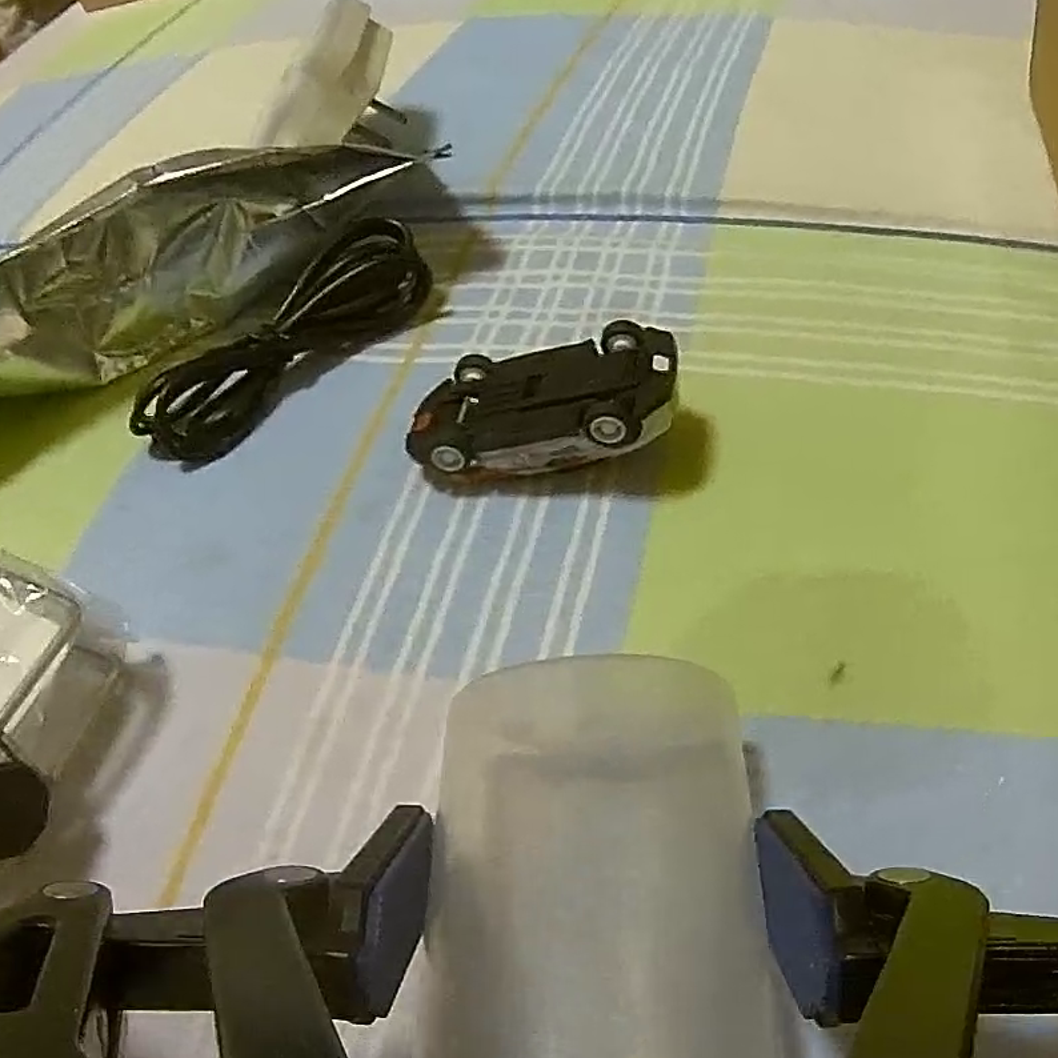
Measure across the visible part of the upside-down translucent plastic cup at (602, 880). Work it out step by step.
Actual size ≈ 4.2 cm
Endpoints: (432, 885), (757, 877)
Apparent size = √((757 − 432)² + (885 − 877)²) = 325 px
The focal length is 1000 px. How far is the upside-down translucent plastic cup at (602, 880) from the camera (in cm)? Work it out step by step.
Distance = focal length × actual size / apparent size = 1000 × 4.2 / 325 = 12.9 cm
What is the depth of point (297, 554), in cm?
23.1
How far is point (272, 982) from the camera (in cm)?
7.5
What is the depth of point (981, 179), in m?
0.30
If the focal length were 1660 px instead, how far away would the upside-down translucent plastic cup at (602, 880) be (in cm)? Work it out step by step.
Distance = focal length × actual size / apparent size = 1660 × 4.2 / 325 = 21.5 cm
